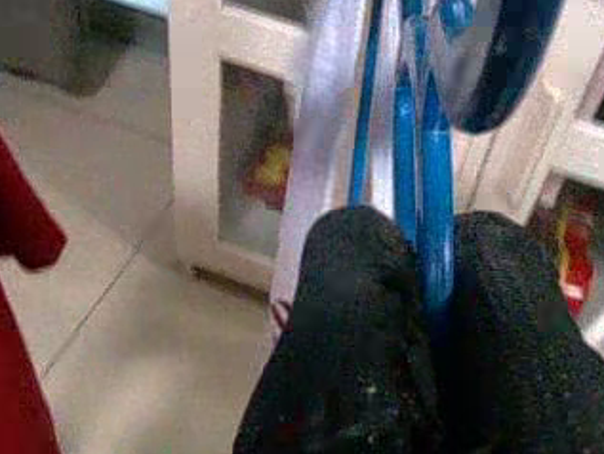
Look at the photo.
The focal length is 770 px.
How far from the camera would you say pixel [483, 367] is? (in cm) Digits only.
7
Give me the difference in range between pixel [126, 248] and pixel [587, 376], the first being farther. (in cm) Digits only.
110
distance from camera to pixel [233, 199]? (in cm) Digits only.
104
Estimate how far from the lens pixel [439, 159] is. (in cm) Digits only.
9
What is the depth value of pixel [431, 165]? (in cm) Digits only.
9
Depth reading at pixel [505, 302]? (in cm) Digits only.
7
